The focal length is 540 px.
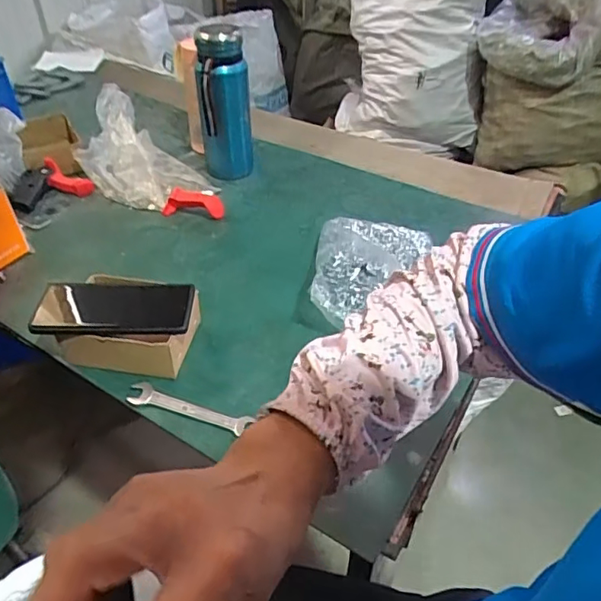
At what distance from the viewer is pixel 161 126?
2.908 feet

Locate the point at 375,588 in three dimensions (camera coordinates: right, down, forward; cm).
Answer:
(7.7, 29.5, 55.1)

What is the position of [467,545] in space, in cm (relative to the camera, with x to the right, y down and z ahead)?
(38.8, 57.1, 125.2)

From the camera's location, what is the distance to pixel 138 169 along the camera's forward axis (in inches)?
30.20

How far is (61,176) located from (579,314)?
0.688 meters

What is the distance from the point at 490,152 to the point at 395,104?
0.983 feet

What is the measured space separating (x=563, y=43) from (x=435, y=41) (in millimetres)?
298

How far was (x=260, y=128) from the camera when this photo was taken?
1.048m

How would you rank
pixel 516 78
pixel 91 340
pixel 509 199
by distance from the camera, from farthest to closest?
pixel 516 78 → pixel 509 199 → pixel 91 340

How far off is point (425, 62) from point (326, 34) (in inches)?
11.27

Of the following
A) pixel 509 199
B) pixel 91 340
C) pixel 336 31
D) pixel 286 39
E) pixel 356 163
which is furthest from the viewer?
pixel 286 39

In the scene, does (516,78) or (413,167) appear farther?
(516,78)

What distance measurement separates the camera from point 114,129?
0.754 metres

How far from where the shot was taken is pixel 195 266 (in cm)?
71.8

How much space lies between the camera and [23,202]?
0.711 meters

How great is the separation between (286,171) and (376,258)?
0.282 meters

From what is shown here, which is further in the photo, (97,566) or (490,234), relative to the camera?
(490,234)

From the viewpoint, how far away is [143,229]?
74.3 centimetres

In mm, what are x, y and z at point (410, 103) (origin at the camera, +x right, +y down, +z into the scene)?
(311, -557, 1518)

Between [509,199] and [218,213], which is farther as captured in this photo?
[509,199]

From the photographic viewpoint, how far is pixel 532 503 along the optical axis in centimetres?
131.6

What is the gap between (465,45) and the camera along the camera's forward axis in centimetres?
112.0

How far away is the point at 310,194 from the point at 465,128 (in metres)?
0.889
